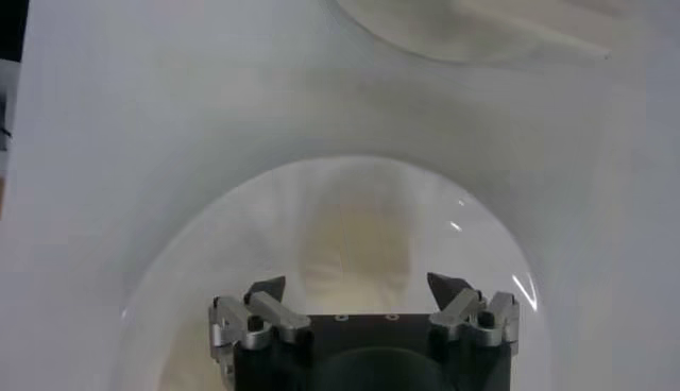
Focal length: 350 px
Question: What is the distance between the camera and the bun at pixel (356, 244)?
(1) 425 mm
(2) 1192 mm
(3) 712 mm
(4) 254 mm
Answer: 4

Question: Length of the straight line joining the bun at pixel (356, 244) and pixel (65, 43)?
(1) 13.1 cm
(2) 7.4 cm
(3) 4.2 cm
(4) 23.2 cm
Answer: 4

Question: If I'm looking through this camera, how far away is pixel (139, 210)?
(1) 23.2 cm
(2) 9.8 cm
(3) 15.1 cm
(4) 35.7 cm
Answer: 1

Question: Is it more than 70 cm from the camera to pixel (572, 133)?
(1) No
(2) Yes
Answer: 1

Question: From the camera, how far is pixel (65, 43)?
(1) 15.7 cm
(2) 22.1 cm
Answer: 2

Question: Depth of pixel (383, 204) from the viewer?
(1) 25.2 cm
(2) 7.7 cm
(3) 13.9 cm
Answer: 1

